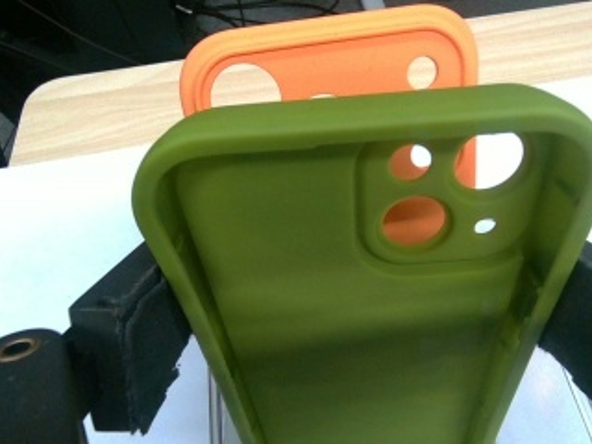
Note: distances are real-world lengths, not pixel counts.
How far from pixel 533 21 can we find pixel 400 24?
28.1 cm

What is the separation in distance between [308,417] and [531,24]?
33.4cm

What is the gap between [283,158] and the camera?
6.8 centimetres

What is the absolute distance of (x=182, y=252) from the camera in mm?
74

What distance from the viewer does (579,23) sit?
294 mm

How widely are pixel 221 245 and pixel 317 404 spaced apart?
5.6cm

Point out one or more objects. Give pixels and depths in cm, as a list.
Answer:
- orange phone case [332,56]: 10.4 cm
- olive green phone case [341,306]: 8.6 cm

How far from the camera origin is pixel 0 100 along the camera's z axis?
1037mm

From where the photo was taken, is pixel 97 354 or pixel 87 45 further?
pixel 87 45

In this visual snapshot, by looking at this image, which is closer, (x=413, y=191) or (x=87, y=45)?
(x=413, y=191)

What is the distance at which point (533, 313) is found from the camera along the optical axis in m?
0.077

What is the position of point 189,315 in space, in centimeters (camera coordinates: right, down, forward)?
(-2.1, 1.8, 8.0)

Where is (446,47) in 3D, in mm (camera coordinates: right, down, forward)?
(39, -45, 100)

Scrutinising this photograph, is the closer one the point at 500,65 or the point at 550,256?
the point at 550,256

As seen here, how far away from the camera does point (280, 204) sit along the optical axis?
0.240 feet

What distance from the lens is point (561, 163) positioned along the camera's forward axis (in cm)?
6.5

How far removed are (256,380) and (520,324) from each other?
6.2cm

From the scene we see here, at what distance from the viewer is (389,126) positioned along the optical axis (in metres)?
0.058
